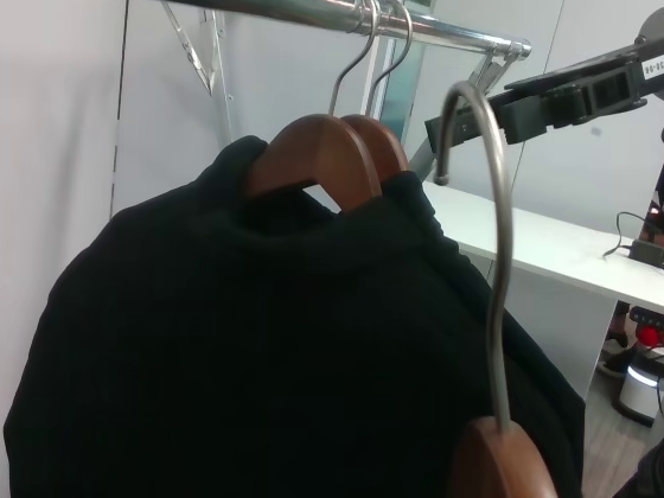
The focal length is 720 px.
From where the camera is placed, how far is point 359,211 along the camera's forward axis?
0.456 metres

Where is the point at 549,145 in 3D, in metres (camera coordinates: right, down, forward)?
(0.643, -0.307, 2.154)

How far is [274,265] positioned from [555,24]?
1.871m

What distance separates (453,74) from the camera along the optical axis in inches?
89.09

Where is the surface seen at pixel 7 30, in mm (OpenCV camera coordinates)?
(-415, -280, 952)

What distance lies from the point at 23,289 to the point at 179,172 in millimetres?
295

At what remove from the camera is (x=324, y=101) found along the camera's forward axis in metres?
1.035

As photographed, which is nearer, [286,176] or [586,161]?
[286,176]

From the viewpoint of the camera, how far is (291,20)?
1.335 ft

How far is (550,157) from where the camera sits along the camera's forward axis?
7.098 feet

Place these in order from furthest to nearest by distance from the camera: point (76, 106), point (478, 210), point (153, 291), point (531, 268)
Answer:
point (478, 210) → point (531, 268) → point (76, 106) → point (153, 291)

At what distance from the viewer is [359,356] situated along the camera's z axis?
438mm

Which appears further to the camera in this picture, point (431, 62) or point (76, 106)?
point (431, 62)

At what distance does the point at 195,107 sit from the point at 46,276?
355 mm

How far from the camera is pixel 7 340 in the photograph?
1.124 metres

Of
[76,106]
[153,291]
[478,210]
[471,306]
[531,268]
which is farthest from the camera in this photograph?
[478,210]

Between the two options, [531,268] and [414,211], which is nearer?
[414,211]

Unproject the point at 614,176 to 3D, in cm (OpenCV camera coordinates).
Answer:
(81.4, -21.0, 209.8)

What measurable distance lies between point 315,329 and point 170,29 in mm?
789

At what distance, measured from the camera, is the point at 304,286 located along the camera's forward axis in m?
0.452

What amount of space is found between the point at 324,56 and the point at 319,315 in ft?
2.124

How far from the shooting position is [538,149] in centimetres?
217.1

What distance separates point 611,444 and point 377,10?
2.338 metres
